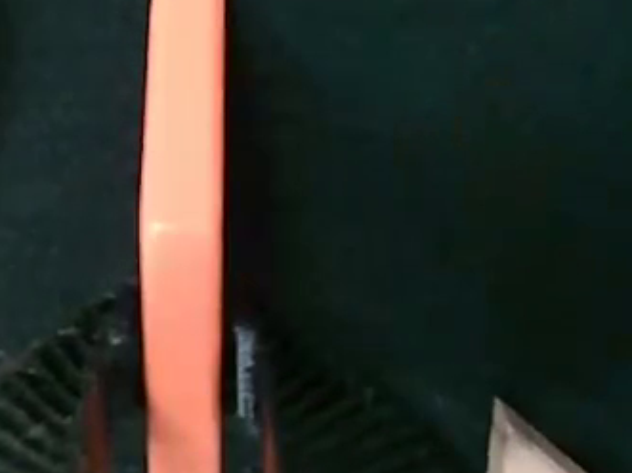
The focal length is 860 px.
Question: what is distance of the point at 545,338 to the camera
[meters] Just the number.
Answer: 0.137

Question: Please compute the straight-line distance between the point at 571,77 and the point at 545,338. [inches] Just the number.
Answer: 1.6

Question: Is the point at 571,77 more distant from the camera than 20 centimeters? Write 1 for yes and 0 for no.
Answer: 0

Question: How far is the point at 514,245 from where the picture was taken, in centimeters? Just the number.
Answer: 13.0

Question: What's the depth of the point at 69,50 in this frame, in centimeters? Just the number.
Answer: 11.2

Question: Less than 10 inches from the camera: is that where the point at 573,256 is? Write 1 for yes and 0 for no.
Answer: 1

